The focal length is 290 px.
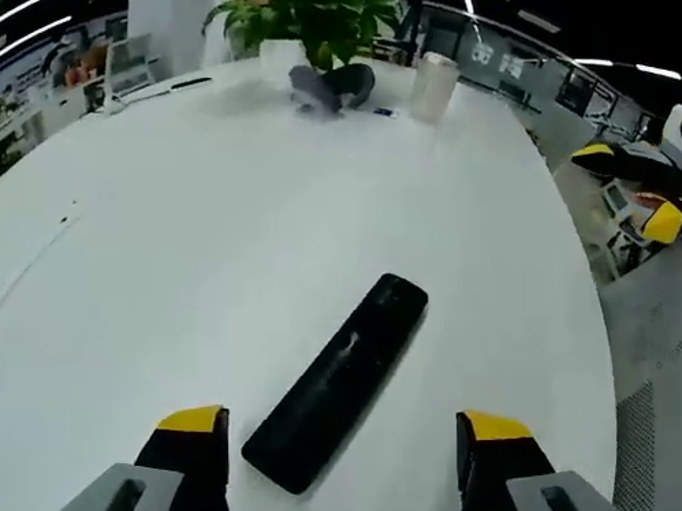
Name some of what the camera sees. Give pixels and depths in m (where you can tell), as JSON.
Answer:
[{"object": "potted plant", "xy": [312, 19]}, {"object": "black remote control", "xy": [339, 381], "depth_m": 0.141}, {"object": "clear cup", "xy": [435, 84]}, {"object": "grey mesh chair", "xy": [674, 381]}, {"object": "white table", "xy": [168, 258], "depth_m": 0.202}]

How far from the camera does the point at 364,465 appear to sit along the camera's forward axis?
4.80 inches

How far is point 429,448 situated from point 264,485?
9.2 centimetres

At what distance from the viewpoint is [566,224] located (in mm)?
333

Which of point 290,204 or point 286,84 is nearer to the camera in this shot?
point 290,204

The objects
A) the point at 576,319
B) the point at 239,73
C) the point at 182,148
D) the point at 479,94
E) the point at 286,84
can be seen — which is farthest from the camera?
the point at 479,94

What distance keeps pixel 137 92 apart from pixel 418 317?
3.176 feet

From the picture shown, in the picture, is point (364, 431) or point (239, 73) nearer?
point (364, 431)

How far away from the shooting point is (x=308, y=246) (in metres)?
0.229

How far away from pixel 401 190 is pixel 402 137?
0.170 meters

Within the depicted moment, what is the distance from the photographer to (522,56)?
3703 mm

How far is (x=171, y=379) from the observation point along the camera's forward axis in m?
0.139

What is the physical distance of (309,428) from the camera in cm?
12.2

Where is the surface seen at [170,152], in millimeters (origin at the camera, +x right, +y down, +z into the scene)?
(-232, -143, 326)

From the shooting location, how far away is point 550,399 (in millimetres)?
151

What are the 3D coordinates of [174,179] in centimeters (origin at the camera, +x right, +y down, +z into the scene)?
(-18.7, -8.7, 27.9)

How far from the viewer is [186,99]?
0.511m

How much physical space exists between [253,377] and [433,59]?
1.802ft
